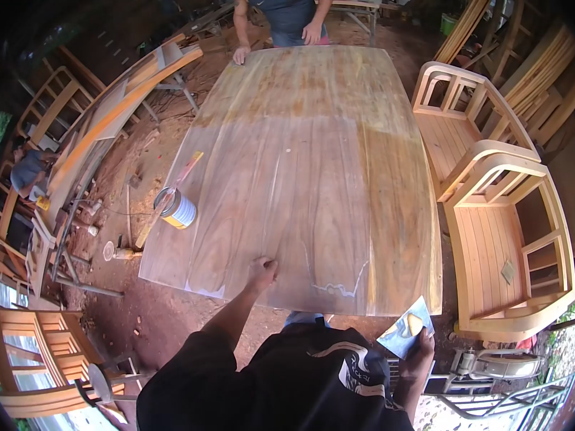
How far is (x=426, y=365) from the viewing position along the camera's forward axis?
286 millimetres

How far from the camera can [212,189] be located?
29.27 inches

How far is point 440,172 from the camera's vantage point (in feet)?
3.568

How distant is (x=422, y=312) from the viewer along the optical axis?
33.6 centimetres

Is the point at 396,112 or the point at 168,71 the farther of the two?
the point at 168,71

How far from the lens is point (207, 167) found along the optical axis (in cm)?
79.3

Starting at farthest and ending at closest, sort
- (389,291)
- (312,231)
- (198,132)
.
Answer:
1. (198,132)
2. (312,231)
3. (389,291)

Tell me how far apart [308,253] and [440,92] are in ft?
7.058

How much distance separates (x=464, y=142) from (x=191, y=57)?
1.993m

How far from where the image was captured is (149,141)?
2.207 m

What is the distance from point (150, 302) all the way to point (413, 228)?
1759mm

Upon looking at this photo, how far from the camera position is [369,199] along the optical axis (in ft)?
2.135

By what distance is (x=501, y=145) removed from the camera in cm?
59.3

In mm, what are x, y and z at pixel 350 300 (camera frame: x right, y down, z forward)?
(170, 228, 545)

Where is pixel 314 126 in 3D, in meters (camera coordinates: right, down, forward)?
(0.103, -0.345, 0.801)

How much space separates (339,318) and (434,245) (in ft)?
2.728

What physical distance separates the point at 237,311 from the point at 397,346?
33.5 centimetres

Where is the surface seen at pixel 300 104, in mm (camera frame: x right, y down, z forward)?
(52, -474, 864)

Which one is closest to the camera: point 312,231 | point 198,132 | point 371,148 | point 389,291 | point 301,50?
point 389,291

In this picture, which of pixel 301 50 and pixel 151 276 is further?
pixel 301 50

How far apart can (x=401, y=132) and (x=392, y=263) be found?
1.692 ft

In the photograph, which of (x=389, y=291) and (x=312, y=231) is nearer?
(x=389, y=291)

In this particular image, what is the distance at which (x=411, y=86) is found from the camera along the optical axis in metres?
2.313
